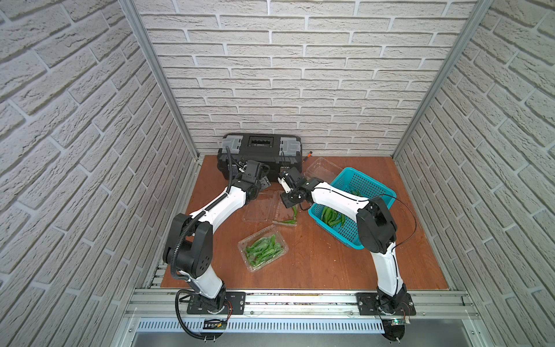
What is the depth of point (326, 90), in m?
0.97
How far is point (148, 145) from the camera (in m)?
0.84
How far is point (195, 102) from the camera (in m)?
1.02
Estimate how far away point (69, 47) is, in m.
0.52
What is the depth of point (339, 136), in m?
1.18
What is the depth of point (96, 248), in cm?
61.3
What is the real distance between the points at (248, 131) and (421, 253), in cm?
99.9
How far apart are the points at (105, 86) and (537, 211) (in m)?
1.26
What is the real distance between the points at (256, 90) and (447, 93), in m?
0.82
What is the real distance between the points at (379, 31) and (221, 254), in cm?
107.7
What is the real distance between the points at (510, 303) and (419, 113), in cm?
79.2
